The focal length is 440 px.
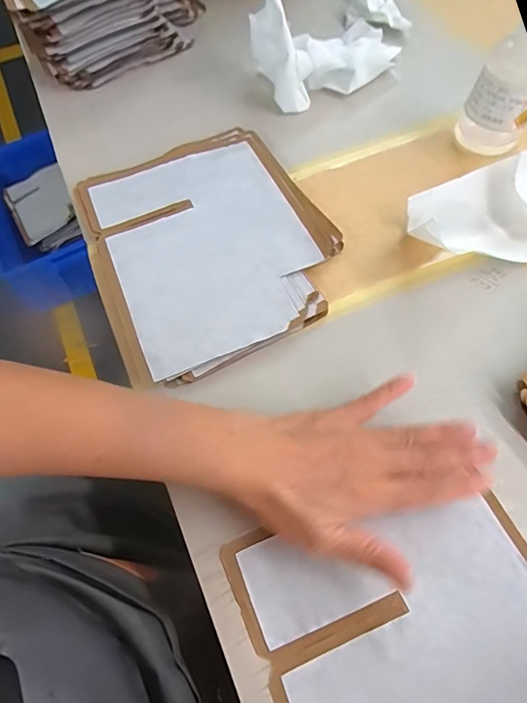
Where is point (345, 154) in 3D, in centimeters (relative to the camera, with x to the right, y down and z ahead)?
(8.9, -21.6, 48.7)

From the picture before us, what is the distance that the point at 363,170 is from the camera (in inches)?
18.81

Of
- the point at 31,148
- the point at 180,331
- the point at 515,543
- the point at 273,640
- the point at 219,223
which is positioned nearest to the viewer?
the point at 273,640

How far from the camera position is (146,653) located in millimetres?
298

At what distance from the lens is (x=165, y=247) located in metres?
0.415

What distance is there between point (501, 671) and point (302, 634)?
12.1 centimetres

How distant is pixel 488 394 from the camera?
360mm

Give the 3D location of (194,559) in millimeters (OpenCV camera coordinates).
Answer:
(-48, 144, 299)

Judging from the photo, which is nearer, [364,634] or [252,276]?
[364,634]

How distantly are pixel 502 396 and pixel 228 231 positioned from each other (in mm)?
275

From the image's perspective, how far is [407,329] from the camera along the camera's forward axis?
389 mm

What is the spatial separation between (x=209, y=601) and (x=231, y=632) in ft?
0.076

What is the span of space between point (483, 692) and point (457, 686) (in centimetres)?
1.5

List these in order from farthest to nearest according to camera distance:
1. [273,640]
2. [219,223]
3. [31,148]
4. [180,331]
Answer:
[31,148] → [219,223] → [180,331] → [273,640]

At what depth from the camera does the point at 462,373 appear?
14.62 inches

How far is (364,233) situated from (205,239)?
0.156 metres

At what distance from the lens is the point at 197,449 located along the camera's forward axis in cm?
27.0

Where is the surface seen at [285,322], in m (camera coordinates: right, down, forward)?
(0.018, -0.025, 0.370)

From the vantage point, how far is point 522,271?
1.328 ft

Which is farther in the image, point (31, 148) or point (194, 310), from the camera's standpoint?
point (31, 148)

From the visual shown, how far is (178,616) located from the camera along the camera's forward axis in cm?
33.5

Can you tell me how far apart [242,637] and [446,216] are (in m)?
0.386

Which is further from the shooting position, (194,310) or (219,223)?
(219,223)
